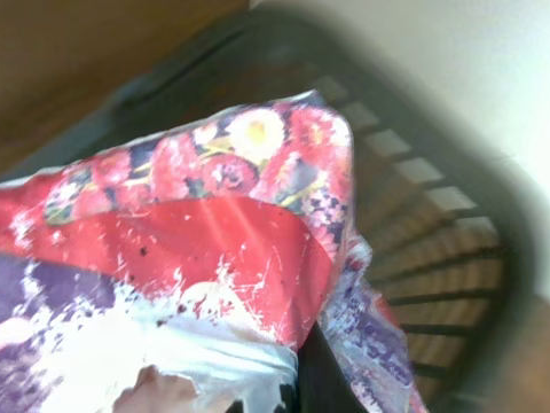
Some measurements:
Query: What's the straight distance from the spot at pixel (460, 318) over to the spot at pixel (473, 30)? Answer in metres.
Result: 0.308
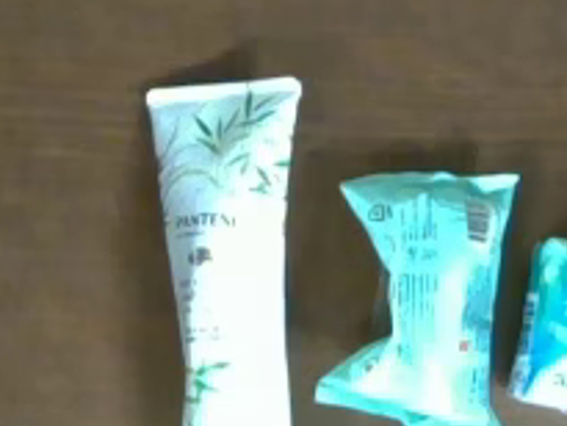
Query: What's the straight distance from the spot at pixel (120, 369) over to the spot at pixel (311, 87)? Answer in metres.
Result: 0.165
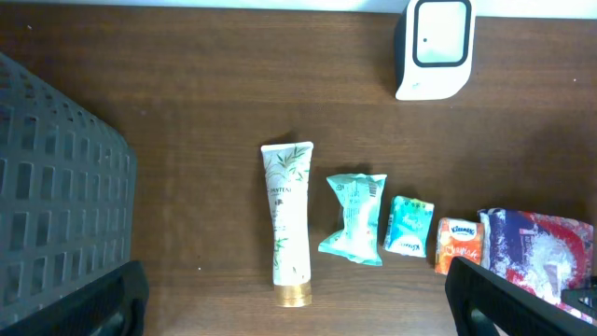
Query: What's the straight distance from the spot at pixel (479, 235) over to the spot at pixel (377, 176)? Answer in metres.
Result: 0.157
